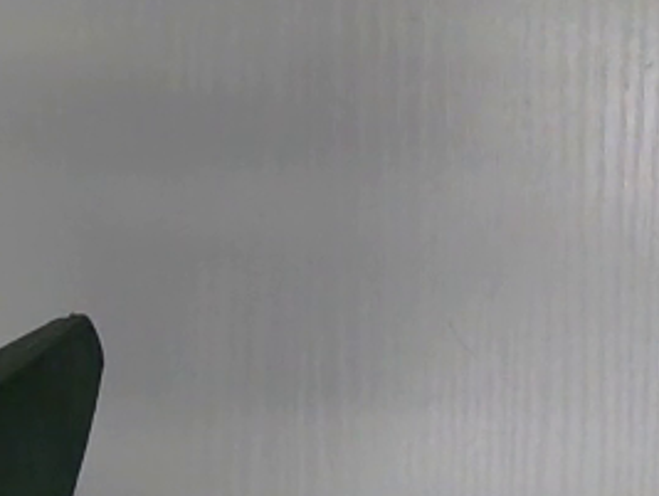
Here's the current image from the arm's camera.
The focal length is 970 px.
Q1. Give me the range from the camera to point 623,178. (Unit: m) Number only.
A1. 0.248

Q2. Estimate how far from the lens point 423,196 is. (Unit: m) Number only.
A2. 0.254

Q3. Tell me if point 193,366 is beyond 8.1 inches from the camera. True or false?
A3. true

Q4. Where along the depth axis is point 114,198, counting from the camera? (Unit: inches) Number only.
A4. 10.3

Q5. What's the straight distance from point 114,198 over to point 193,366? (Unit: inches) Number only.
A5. 2.0

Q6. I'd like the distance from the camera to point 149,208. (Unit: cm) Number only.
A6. 26.2

